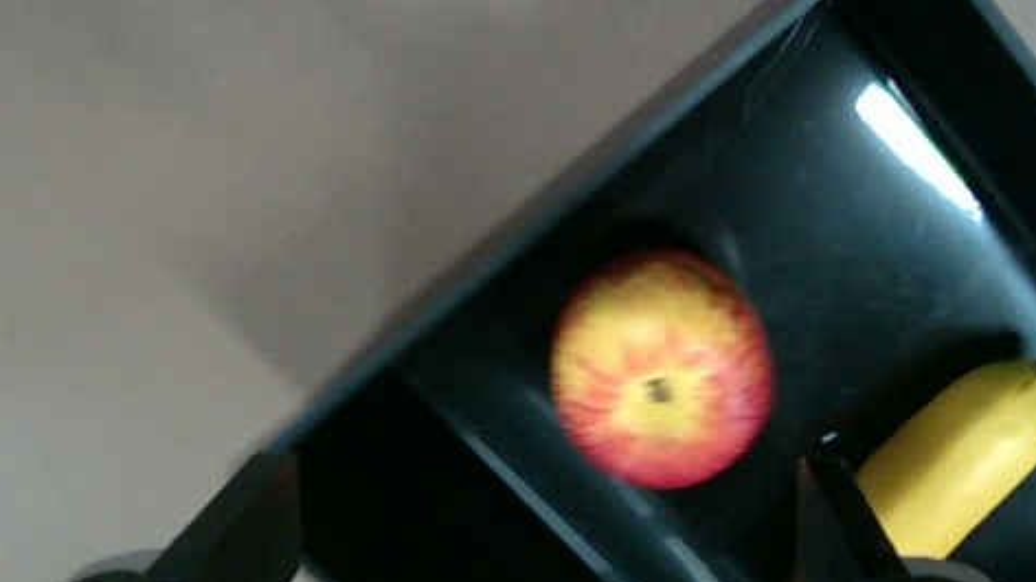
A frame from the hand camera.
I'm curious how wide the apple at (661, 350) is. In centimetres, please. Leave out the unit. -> 7.1
